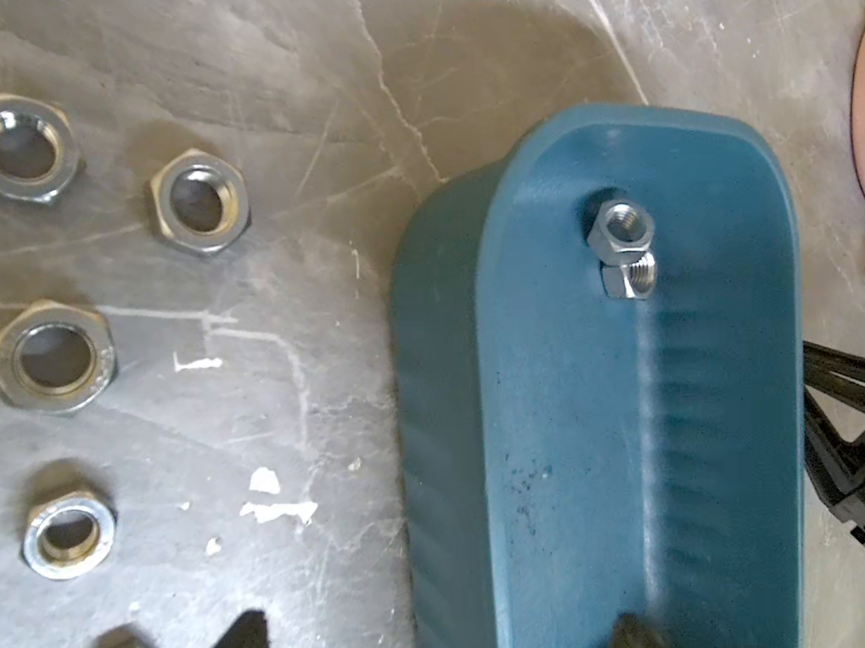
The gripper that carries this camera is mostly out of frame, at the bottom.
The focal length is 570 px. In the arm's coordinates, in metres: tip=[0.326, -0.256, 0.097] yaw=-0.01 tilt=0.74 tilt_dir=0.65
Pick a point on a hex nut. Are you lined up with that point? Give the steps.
Hex nut: pixel (620, 234)
Spot straight below the gripper: (250, 492)
Offset right in the image ≈ 0.154 m
Offset up in the image ≈ 0.080 m
Image right, in the arm's axes = (cos(yaw), sin(yaw)) = (cos(-0.01), sin(-0.01)) = (1.000, -0.010)
Image up, in the arm's axes = (-sin(yaw), cos(yaw)) = (0.010, 1.000)
Move = offset right × image right + offset up × image up = 0.154 × (1.000, -0.010) + 0.080 × (0.010, 1.000) = (0.155, 0.078) m
New position = tip + move = (0.326, -0.256) + (0.155, 0.078) = (0.481, -0.178) m
Length of the move = √(0.155² + 0.078²) = 0.174 m
Lined up (within 0.02 m)? 0.174 ≥ 0.02, so no
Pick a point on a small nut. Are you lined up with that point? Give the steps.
Small nut: pixel (20, 149)
Spot straight below the gripper: (250, 492)
Offset right in the image ≈ -0.053 m
Offset up in the image ≈ 0.087 m
Image right, in the arm's axes = (cos(yaw), sin(yaw)) = (cos(-0.01), sin(-0.01)) = (1.000, -0.010)
Image up, in the arm's axes = (-sin(yaw), cos(yaw)) = (0.010, 1.000)
Move = offset right × image right + offset up × image up = -0.053 × (1.000, -0.010) + 0.087 × (0.010, 1.000) = (-0.052, 0.088) m
New position = tip + move = (0.326, -0.256) + (-0.052, 0.088) = (0.274, -0.168) m
Length of the move = √((-0.052)² + 0.088²) = 0.102 m
Lined up (within 0.02 m)? 0.102 ≥ 0.02, so no
